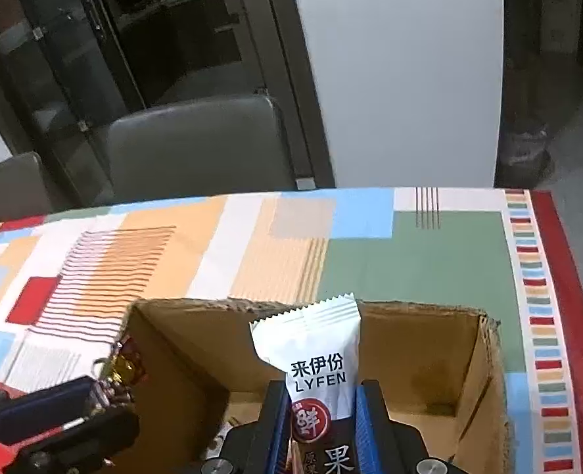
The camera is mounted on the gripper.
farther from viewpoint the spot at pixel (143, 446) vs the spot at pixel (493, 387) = spot at pixel (143, 446)
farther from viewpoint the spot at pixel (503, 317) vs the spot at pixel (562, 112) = spot at pixel (562, 112)
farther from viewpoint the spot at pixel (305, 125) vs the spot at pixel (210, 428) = spot at pixel (305, 125)
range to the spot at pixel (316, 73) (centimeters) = 122.1
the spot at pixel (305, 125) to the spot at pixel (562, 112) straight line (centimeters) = 161.6
